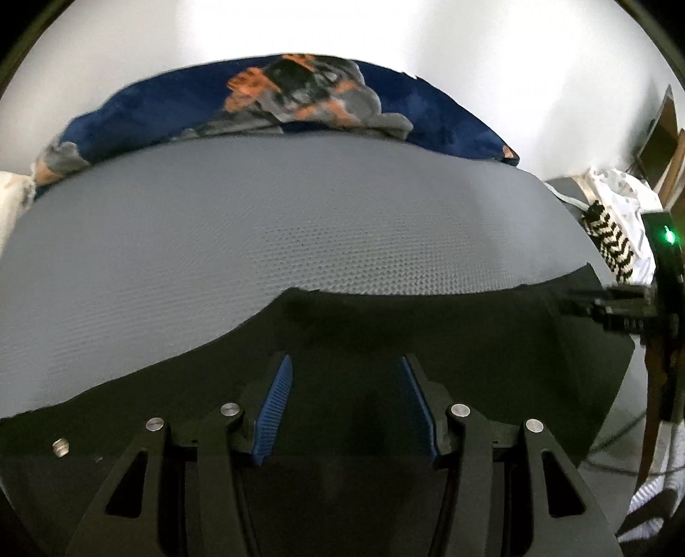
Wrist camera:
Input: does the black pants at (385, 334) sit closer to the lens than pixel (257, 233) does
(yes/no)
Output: yes
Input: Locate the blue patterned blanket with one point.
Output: (171, 112)
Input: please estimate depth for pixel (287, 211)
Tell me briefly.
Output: The camera is 9.6 inches from pixel (287, 211).
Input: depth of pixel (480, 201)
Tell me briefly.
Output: About 13.6 inches from the camera.
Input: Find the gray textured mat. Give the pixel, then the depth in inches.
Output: (256, 223), 8.9 inches
